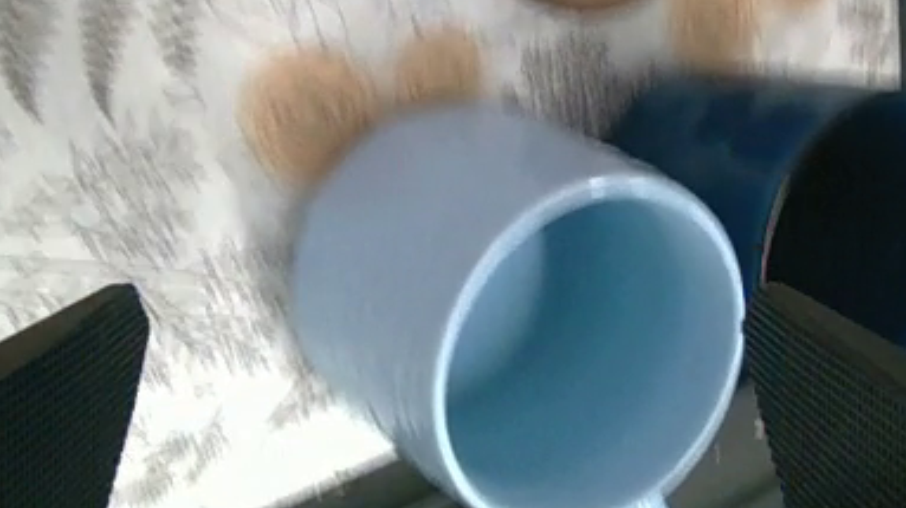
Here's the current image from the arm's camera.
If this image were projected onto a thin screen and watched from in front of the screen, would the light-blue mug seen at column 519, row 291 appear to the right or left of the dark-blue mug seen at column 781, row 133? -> Left
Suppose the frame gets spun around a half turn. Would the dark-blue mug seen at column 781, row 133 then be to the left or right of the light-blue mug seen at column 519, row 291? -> Left
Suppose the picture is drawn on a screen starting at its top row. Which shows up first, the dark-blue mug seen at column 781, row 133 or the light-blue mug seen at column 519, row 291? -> The dark-blue mug
